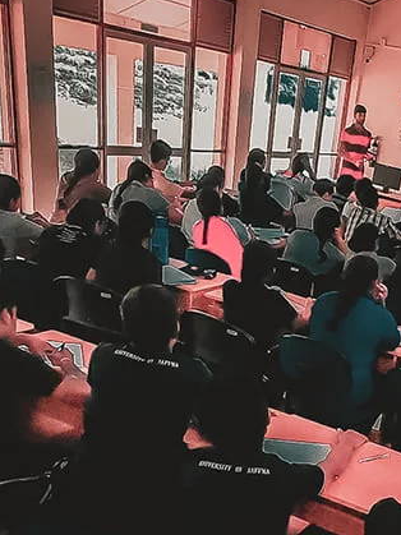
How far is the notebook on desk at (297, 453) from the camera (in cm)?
219.7
